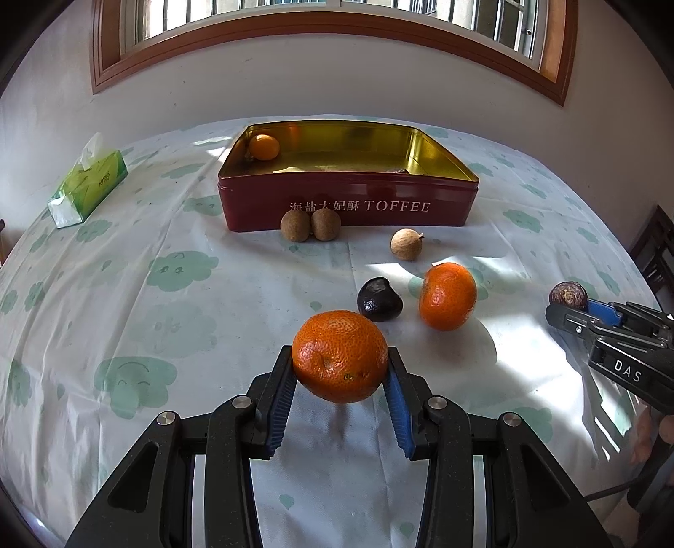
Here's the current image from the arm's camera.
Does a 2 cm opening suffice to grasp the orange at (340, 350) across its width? Nope
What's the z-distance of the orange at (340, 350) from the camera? 9.7 cm
